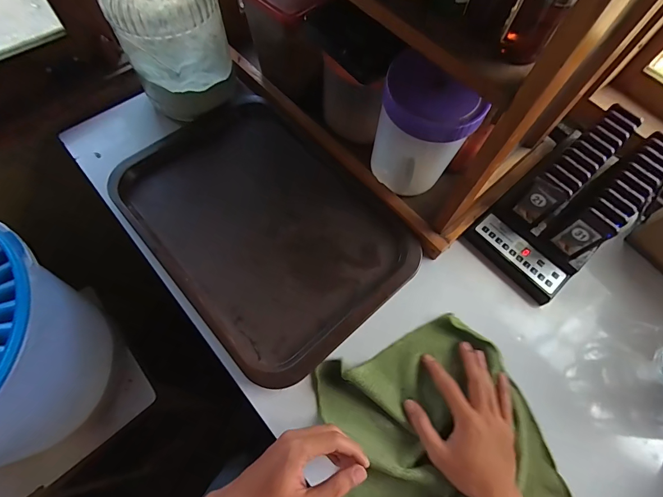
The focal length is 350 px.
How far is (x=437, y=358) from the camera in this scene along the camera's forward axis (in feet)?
1.504

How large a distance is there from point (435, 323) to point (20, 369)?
0.627 m

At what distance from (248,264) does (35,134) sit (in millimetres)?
489

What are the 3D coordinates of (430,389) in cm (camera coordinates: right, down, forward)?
(12.5, 17.7, 43.8)

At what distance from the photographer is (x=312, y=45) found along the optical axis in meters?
0.487

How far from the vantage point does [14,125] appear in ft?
1.956

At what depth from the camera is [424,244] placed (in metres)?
0.515

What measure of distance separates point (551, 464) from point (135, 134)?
2.592ft

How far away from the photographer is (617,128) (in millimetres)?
515

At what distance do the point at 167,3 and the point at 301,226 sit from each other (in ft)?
1.132

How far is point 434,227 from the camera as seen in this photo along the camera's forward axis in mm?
504

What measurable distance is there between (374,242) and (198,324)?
0.271m

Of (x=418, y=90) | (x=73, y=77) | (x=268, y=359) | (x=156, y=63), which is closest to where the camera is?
(x=418, y=90)

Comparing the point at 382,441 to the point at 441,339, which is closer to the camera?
the point at 382,441

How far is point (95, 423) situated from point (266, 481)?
0.453 m

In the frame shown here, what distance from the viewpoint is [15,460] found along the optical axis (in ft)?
1.707

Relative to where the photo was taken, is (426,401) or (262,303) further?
(262,303)

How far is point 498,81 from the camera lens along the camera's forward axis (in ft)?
0.997

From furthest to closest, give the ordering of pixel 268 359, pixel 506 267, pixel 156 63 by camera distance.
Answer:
pixel 156 63 > pixel 506 267 > pixel 268 359

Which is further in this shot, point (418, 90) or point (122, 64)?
point (122, 64)

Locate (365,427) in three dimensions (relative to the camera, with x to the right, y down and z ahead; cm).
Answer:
(4.1, 21.5, 41.8)

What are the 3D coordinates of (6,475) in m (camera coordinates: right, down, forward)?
(-0.487, 0.342, 0.521)

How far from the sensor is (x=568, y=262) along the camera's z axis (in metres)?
0.505
